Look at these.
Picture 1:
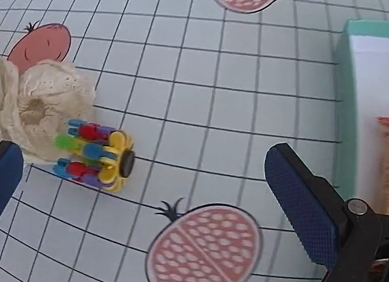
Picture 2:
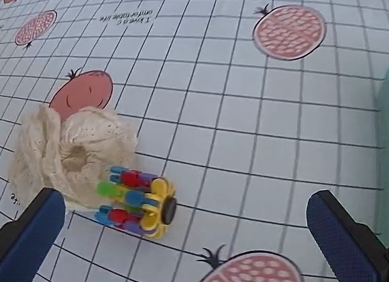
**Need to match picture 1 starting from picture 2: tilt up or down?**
down

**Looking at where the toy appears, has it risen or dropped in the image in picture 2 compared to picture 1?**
dropped

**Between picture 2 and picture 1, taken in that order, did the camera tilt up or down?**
down

